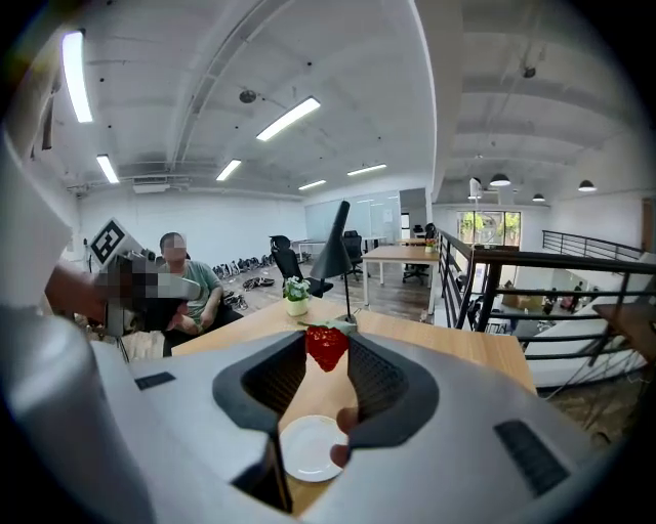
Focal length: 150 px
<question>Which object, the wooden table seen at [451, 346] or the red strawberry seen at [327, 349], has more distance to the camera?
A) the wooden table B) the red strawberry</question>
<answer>A</answer>
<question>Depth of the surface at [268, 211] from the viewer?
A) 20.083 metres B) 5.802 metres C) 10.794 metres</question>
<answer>B</answer>
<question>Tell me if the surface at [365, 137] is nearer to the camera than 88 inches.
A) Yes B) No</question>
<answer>B</answer>
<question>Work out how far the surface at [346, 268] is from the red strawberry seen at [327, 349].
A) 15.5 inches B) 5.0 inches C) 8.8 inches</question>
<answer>A</answer>
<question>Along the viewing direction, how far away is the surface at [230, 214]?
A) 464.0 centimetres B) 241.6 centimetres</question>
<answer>A</answer>
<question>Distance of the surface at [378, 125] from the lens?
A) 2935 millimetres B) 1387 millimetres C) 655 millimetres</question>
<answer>A</answer>
